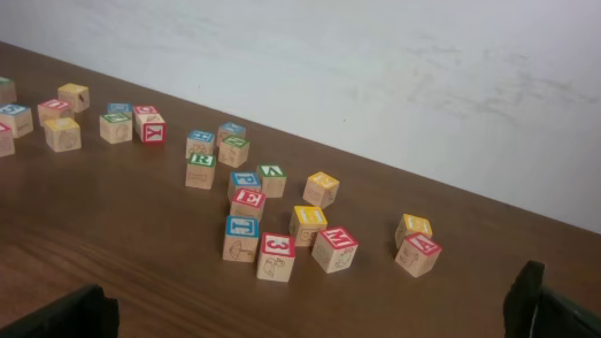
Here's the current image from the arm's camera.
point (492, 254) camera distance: 46.4 cm
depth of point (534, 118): 54.4 cm
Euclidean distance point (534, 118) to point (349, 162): 27.5 cm
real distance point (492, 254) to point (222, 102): 48.2 cm
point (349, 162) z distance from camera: 60.3 cm
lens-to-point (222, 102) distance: 66.4 cm
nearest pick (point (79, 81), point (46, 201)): point (46, 201)
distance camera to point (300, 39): 58.3 cm
